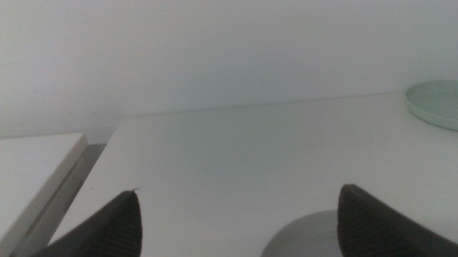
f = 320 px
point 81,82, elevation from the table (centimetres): 8.0
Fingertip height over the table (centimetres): 18.1
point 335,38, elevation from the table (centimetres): 11.9
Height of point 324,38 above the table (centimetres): 12.1
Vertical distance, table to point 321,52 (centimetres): 9.5
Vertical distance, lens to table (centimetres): 26.4
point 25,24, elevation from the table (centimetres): 19.6
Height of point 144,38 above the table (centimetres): 15.2
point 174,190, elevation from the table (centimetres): 0.0
